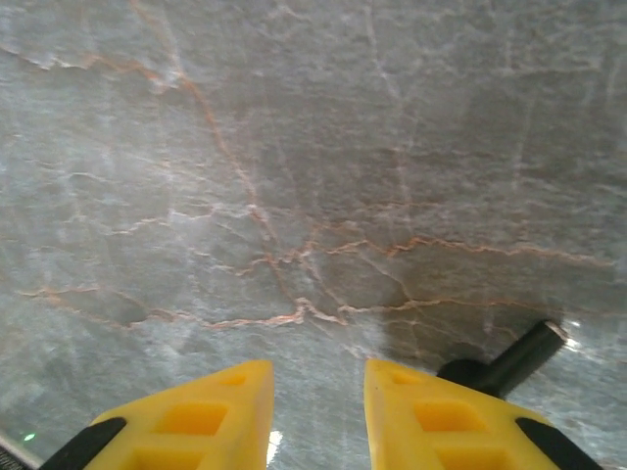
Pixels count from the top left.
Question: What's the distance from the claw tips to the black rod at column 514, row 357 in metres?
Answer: 0.044m

